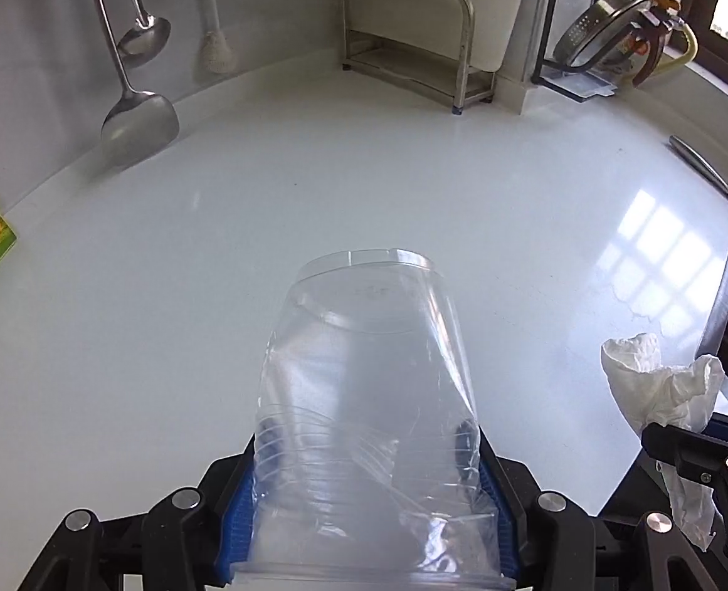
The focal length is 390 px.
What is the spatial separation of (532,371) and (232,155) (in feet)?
1.180

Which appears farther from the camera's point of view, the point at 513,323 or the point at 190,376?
the point at 513,323

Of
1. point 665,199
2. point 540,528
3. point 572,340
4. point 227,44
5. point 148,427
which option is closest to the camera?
point 540,528

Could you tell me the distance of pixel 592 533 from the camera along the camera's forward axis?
0.192ft

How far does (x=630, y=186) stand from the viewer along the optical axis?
36.4cm

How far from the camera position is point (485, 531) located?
7.2 centimetres

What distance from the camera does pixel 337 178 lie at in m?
0.352

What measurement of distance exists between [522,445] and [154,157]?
1.582 ft

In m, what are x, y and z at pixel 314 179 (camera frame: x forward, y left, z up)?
(0.351, 0.047, 0.110)

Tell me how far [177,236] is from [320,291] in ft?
0.739

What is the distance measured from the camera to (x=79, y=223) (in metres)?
0.341

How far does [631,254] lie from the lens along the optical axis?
11.75 inches

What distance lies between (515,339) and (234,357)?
0.190 metres

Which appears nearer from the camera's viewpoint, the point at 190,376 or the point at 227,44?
the point at 190,376

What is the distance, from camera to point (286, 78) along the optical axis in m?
0.488

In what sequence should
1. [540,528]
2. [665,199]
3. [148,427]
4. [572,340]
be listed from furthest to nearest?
[665,199] → [572,340] → [148,427] → [540,528]

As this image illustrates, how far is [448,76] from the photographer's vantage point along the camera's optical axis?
45.2 centimetres

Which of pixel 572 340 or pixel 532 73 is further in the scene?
pixel 532 73

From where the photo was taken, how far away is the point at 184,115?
426mm

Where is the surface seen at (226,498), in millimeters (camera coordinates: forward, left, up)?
(77, 33, -47)

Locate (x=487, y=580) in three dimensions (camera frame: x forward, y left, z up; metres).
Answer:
(0.061, -0.026, -0.059)

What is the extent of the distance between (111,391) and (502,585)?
26.9cm

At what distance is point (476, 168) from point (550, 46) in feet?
0.760
